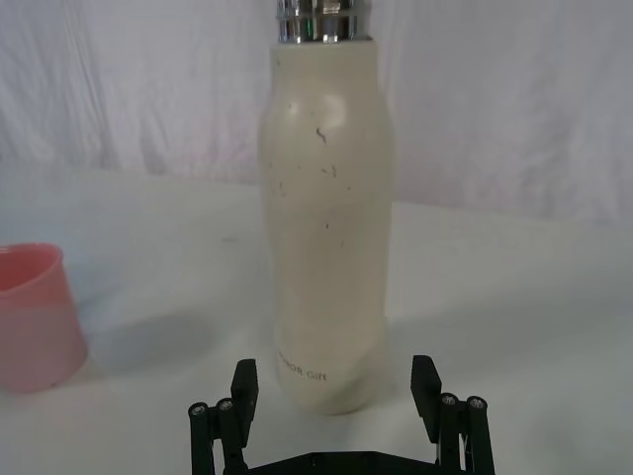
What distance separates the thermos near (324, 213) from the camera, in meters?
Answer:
0.168 meters
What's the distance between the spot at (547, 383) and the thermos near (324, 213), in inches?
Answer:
7.9 inches
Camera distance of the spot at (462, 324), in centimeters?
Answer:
30.9 centimeters
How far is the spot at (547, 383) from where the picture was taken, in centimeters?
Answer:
25.4 centimeters
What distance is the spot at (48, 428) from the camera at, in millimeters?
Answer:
235 millimeters
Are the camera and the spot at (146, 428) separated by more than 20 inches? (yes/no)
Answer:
No
